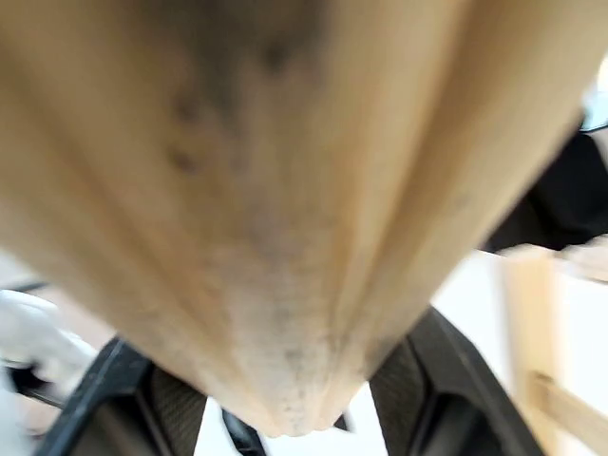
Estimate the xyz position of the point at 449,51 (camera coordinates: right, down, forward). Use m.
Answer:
(0.017, -0.022, 0.033)

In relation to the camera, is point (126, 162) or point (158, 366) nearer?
point (126, 162)

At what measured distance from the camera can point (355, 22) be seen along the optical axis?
0.031 metres

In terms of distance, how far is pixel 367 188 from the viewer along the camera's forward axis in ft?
0.135

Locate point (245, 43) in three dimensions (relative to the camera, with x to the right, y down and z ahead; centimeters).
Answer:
(-0.6, -2.3, 3.3)

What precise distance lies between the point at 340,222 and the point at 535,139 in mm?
29

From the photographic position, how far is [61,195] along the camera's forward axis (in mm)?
38

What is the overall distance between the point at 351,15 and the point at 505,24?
17mm

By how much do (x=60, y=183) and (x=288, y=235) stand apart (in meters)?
0.031

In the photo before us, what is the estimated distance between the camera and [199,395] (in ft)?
0.233

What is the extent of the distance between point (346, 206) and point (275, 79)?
0.019m

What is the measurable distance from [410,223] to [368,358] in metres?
0.036

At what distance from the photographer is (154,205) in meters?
0.041

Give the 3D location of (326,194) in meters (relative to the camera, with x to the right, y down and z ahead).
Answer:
(0.004, -0.007, 0.040)

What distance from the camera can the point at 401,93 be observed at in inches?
1.38

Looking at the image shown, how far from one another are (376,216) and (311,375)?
0.139 ft

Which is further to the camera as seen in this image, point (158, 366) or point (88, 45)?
point (158, 366)

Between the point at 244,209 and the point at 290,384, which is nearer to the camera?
the point at 244,209

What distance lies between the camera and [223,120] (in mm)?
36

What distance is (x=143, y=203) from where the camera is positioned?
41 millimetres

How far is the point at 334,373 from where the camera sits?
2.66 inches
